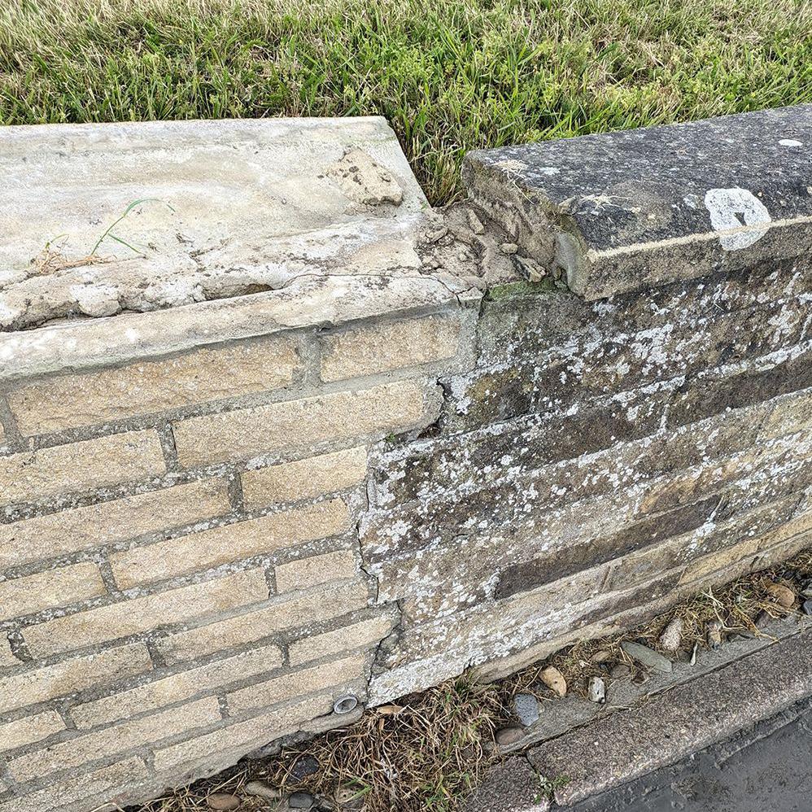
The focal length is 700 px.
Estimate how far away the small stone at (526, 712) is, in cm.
227.9
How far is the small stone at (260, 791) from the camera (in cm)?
206.7
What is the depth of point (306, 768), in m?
2.12
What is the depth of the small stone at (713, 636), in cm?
252.9
